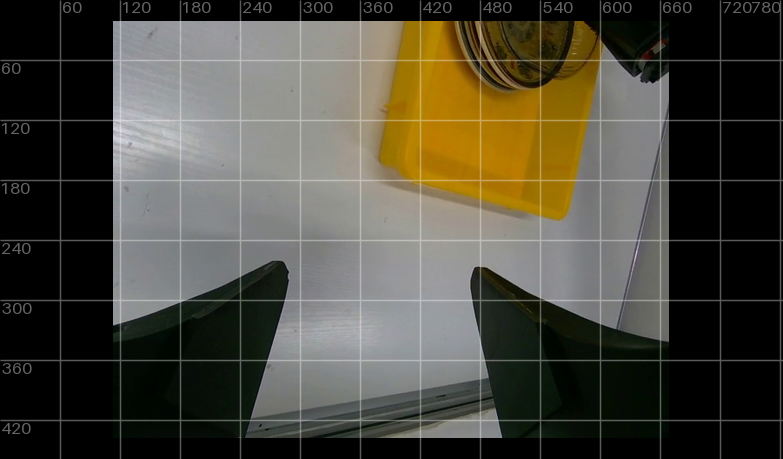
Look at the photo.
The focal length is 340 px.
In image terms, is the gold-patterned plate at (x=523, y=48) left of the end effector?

no

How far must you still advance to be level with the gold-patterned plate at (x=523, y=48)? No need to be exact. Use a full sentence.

To be level with the gold-patterned plate at (x=523, y=48), the gripper must still advance 0.28 m.

